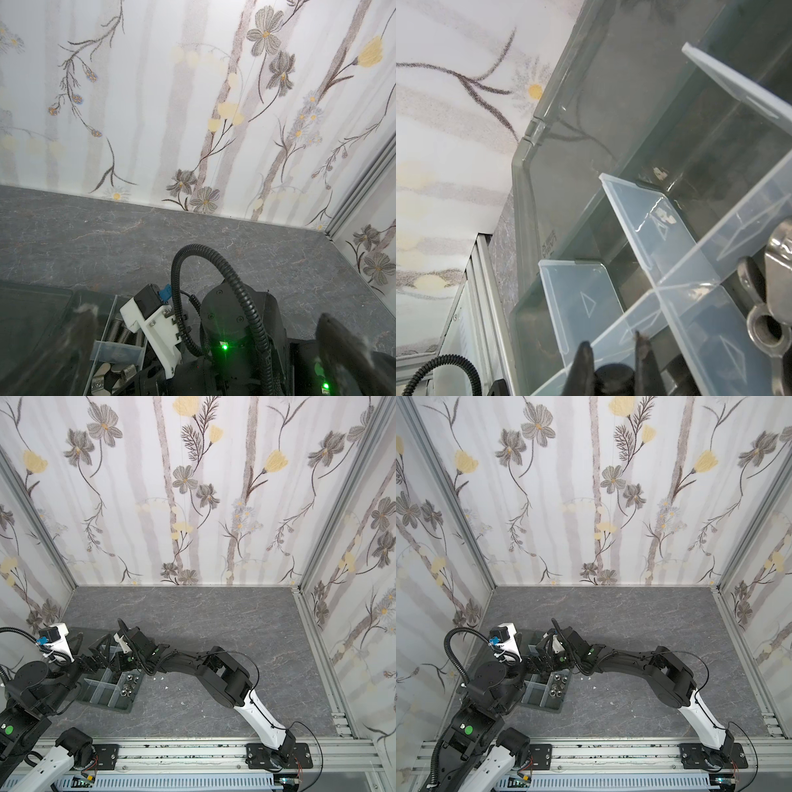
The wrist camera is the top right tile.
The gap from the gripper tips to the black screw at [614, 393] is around 24 mm.
